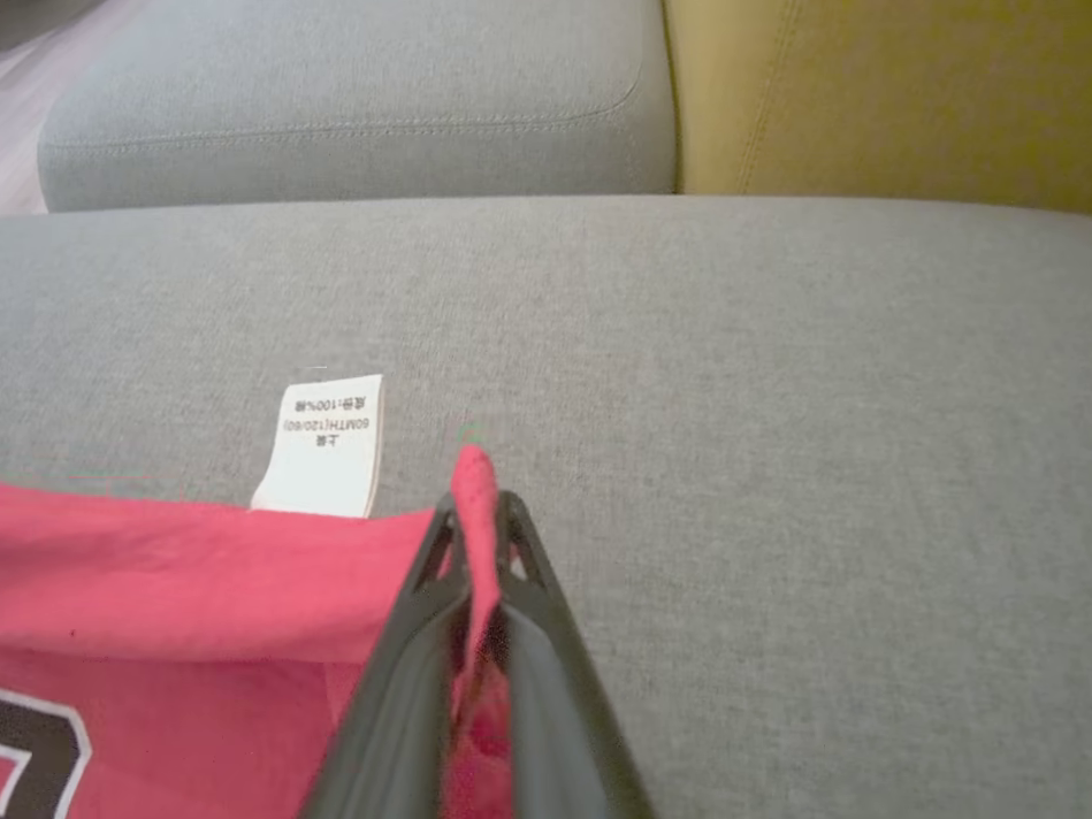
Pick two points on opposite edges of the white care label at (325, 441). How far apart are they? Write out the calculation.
True size ~ 3.9 cm
Opposite edges: (274, 437), (377, 446)
Size in the image = sqrt((377 - 274)**2 + (446 - 437)**2) = 103 px
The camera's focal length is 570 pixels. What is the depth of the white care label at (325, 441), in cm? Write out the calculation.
Distance from the camera = focal length * true size / size in the image = 570 * 3.9 / 103 = 21.6 cm
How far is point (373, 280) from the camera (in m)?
0.26
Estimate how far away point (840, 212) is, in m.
0.27
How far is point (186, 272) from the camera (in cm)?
27.7
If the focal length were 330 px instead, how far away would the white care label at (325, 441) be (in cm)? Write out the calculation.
Distance from the camera = focal length * true size / size in the image = 330 * 3.9 / 103 = 12.5 cm
